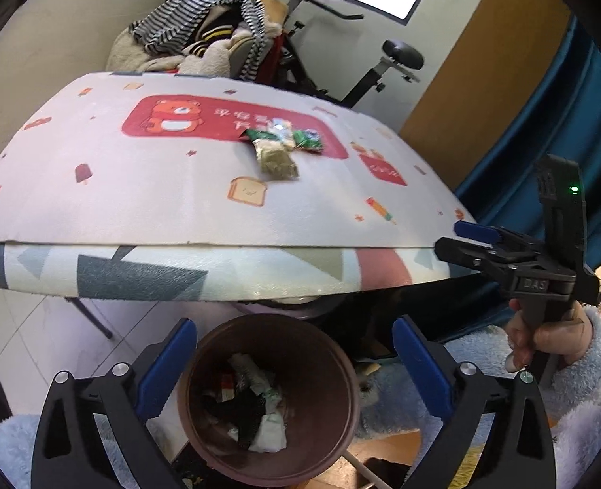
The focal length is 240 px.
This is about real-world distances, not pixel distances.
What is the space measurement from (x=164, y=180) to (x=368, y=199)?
10.62 inches

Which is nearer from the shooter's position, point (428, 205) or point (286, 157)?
point (286, 157)

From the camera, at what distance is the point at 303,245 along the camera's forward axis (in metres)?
0.240

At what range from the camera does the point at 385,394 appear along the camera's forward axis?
0.414 meters

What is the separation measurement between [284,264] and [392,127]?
4.343ft

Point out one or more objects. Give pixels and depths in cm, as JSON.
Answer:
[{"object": "brown bin", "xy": [271, 397], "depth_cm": 40.8}]

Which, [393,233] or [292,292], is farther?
[393,233]

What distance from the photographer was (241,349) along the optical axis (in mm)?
435

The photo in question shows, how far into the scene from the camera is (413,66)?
780 mm

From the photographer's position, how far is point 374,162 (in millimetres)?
441

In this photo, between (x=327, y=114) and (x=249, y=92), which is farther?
(x=327, y=114)

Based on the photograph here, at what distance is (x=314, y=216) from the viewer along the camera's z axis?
0.272m

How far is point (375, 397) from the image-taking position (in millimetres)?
431

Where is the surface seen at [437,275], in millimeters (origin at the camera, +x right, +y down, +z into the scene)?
(199, 44, 311)

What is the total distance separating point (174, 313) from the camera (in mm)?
603

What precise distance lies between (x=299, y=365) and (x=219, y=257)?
12.55 inches

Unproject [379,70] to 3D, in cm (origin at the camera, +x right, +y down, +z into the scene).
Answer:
(36.5, -78.7, 85.2)

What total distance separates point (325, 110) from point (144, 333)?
2.503ft
